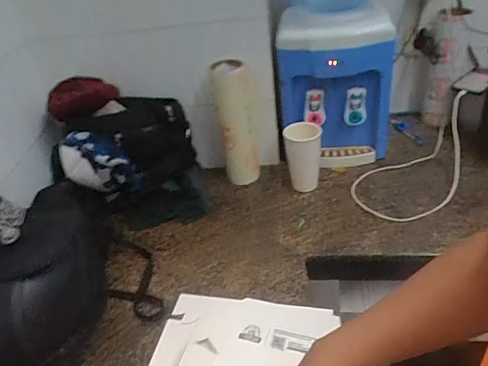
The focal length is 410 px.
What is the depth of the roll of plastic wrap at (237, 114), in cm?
103.1
